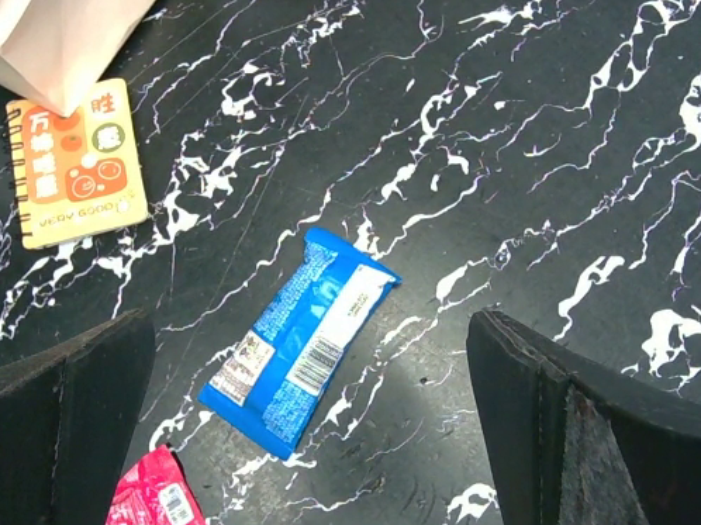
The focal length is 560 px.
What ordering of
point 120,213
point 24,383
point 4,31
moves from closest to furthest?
point 24,383 → point 4,31 → point 120,213

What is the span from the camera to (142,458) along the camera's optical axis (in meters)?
0.321

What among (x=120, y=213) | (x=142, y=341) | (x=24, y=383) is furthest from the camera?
(x=120, y=213)

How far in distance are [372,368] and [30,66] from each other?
0.873 ft

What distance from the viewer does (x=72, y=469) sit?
10.0 centimetres

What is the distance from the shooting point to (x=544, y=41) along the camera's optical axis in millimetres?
367

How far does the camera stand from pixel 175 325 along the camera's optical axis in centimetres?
34.0

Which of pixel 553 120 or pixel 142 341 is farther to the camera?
pixel 553 120

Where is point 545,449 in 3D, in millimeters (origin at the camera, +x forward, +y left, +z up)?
(101, -35, -34)

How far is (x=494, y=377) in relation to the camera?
12.8cm

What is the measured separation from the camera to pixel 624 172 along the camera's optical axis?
0.347 metres

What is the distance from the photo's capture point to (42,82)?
328 mm

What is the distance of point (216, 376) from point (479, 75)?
9.98 inches

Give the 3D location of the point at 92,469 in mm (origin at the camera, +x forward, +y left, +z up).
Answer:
(109, 51, -41)

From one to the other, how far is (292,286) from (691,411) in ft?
0.829

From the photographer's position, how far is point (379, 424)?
324 millimetres

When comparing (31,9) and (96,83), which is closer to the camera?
(31,9)

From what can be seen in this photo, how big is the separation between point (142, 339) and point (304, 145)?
24.1 cm

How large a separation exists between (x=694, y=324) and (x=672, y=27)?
0.196 metres

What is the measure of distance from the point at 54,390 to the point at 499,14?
36.9cm

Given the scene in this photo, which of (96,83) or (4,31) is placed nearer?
(4,31)

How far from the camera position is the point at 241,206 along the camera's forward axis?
353mm

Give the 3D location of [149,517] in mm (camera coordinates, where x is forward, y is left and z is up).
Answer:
(310, 113, -144)
